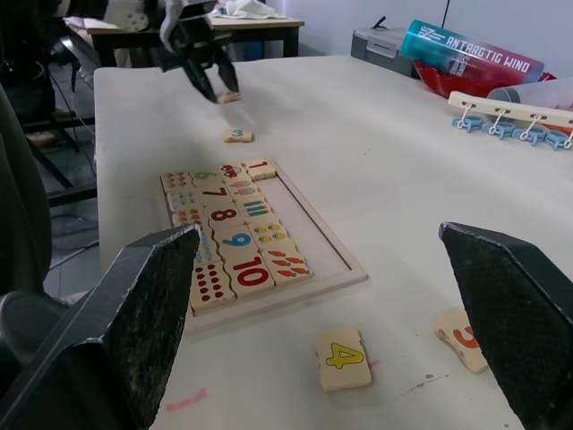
Of the spot at 256,136 and the spot at 345,182, the one with the larger depth is the spot at 256,136.
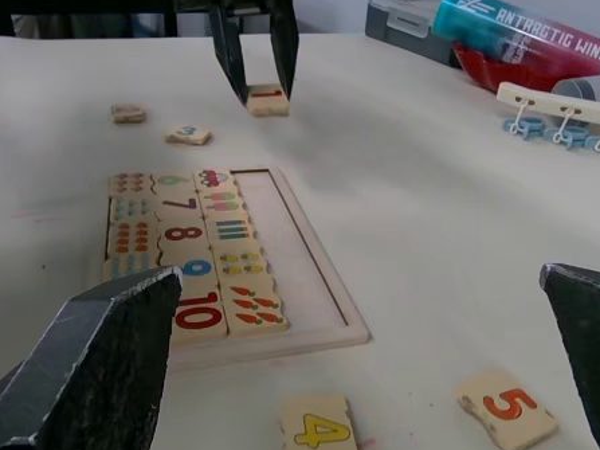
Of the spot at 54,284 and the spot at 505,204, the one with the larger depth is the spot at 505,204.
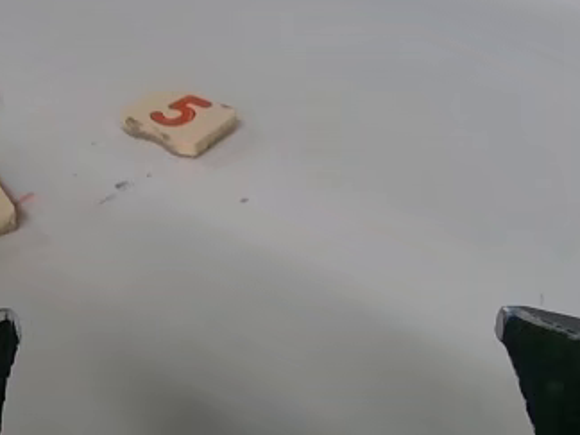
Of the spot at 104,185 and the spot at 339,432, the one with the larger depth is the spot at 104,185.
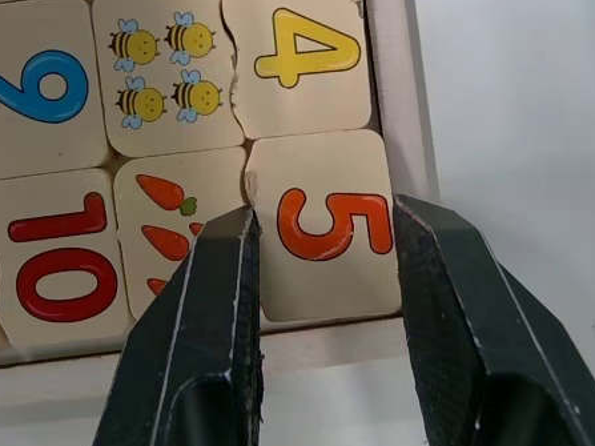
Of the spot at 361,329 and the spot at 175,348, the one with the larger depth is the spot at 361,329.
